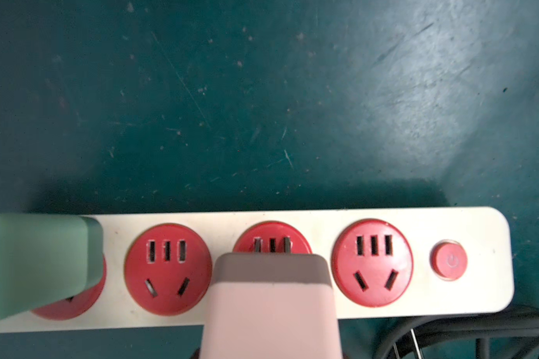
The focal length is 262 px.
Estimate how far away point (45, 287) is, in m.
0.09
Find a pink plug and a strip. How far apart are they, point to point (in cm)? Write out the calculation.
Pink plug: at (268, 333), depth ≈ 7.5 cm
Strip: at (427, 232), depth ≈ 13.0 cm
Offset across the image ≈ 8.3 cm
Depth offset = 13.0 - 7.5 = 5.5 cm
Total distance = √(offset across the image² + depth offset²) = √(8.3² + 5.5²) = 10.0 cm
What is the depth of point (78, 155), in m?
0.12
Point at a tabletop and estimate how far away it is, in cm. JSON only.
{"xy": [266, 92], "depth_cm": 11.6}
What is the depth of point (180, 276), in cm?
12.3
